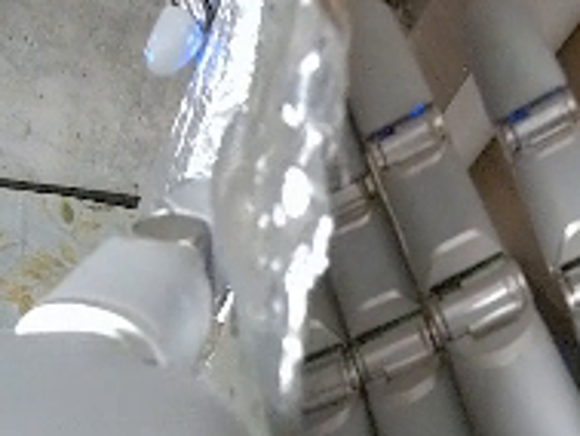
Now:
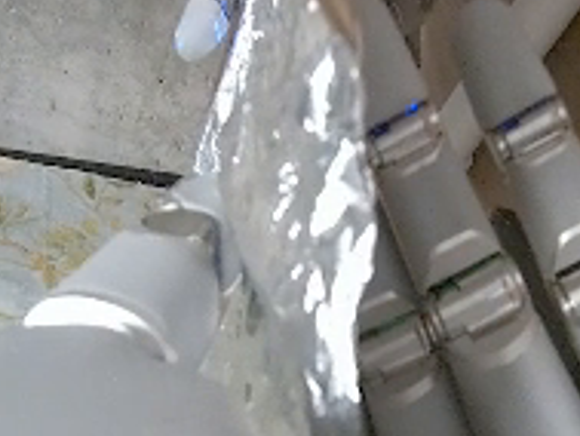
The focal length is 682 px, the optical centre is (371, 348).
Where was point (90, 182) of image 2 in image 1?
[67, 206]
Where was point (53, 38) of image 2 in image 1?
[27, 63]
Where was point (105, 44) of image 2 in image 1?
[81, 68]
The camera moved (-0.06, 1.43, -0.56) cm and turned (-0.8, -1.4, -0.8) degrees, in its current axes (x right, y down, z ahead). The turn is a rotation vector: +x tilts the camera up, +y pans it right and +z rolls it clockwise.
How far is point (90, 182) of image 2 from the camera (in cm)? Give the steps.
Match in image 1: (67, 206)
Lens distortion: small, but non-square pixels can throw off triangulation
Depth by eye ≈ 80.6 cm
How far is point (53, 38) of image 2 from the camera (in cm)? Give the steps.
Match in image 1: (27, 63)
Lens distortion: small, but non-square pixels can throw off triangulation
Depth by eye ≈ 82.7 cm
